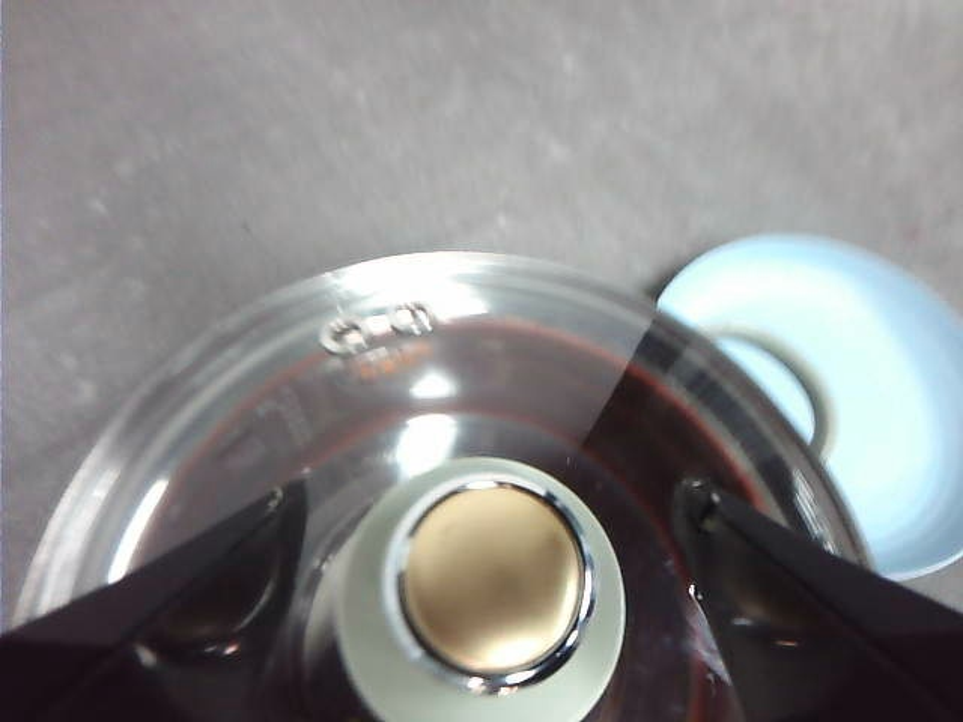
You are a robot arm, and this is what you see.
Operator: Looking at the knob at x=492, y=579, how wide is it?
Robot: 4.1 cm
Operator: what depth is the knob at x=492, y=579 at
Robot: 15.1 cm
